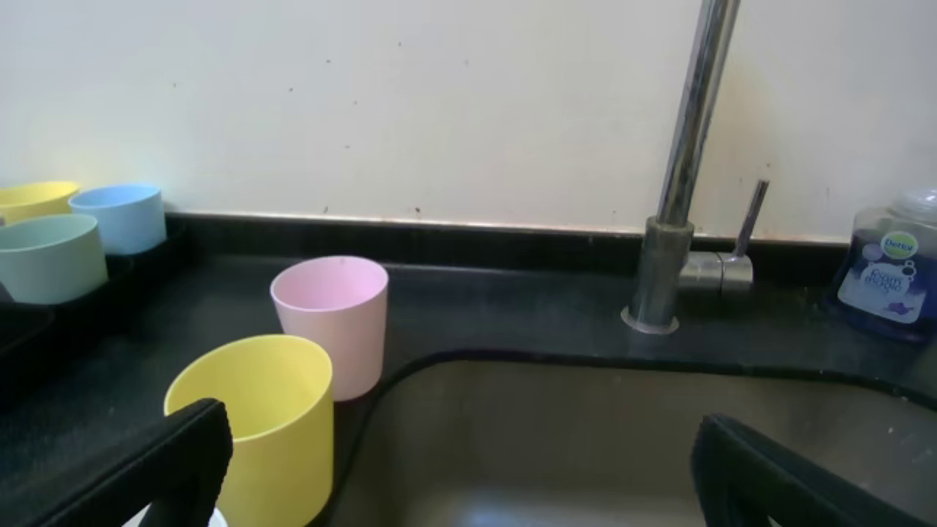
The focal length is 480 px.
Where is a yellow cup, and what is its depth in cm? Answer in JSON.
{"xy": [252, 419], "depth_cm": 25.9}
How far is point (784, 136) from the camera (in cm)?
43.6
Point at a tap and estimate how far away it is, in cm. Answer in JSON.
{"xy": [685, 161], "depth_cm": 35.3}
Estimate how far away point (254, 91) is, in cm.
46.0
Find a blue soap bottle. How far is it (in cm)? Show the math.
Location: (893, 274)
Edges: (882, 207), (882, 333)
Span in pixels = 333 - 207 = 126 px
True span ~ 10.8 cm
Distance from the camera = focal length * true span / span in pixels = 480 * 10.8 / 126 = 41.1 cm
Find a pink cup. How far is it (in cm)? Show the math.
Location: (330, 322)
Edges: (283, 329), (385, 329)
Span in pixels = 385 - 283 = 102 px
True span ~ 6.5 cm
Distance from the camera = focal length * true span / span in pixels = 480 * 6.5 / 102 = 30.6 cm
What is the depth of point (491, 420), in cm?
32.2
